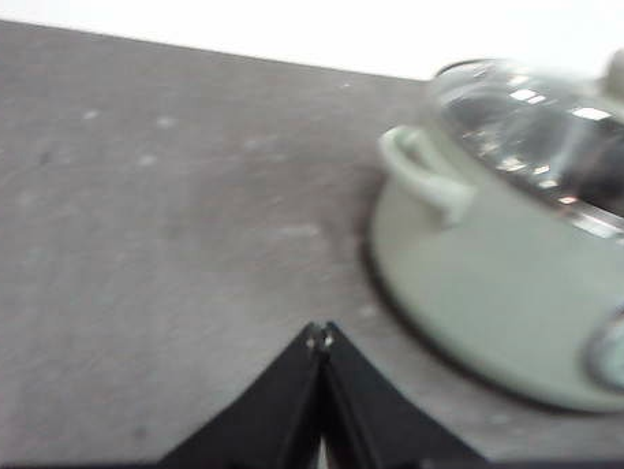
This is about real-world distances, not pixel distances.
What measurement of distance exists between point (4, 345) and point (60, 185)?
0.514ft

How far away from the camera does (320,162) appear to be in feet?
1.91

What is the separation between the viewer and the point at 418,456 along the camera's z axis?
0.08m

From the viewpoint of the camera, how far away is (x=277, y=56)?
2.546ft

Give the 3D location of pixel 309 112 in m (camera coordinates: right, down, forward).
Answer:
(-0.003, -0.131, 0.664)

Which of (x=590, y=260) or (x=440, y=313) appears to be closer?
(x=590, y=260)

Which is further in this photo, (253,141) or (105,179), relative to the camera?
(253,141)

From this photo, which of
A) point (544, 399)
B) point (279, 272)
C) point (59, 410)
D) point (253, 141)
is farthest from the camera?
point (253, 141)

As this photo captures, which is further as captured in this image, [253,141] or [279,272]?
[253,141]

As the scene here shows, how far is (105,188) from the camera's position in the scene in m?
0.47

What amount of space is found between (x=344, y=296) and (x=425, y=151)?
0.12 metres

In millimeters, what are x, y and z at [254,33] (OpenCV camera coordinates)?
(-70, -245, 751)

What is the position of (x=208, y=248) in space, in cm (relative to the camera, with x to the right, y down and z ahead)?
(-7.4, 1.0, 44.1)

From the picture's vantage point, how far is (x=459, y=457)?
80 millimetres

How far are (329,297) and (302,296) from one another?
0.02 metres

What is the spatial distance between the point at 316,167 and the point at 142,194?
16.9 centimetres

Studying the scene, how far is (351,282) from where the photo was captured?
44.8 cm

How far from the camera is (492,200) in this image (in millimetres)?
333

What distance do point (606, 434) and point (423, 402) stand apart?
0.12 m

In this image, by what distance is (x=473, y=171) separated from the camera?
1.116 feet

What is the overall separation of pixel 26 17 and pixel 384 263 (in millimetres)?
509

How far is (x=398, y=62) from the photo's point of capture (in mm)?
822

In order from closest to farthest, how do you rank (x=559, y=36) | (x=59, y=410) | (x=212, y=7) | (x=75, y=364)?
(x=59, y=410) → (x=75, y=364) → (x=212, y=7) → (x=559, y=36)
